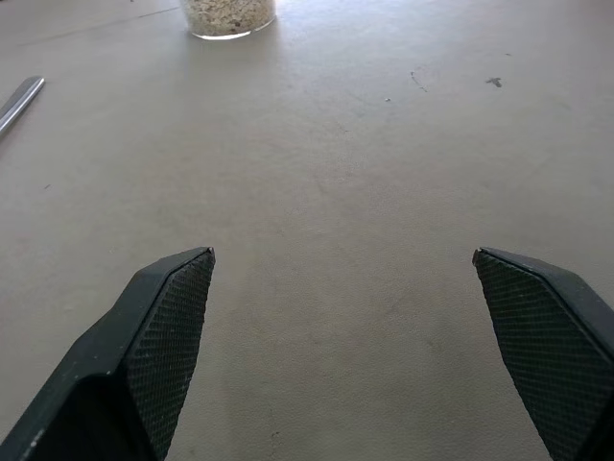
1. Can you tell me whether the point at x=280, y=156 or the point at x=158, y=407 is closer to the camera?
the point at x=158, y=407
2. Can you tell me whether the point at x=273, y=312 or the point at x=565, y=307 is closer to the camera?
the point at x=565, y=307
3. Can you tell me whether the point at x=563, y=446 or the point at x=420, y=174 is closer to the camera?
the point at x=563, y=446
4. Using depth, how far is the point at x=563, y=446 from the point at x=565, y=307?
approximately 24 mm
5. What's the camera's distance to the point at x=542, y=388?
approximately 72 mm
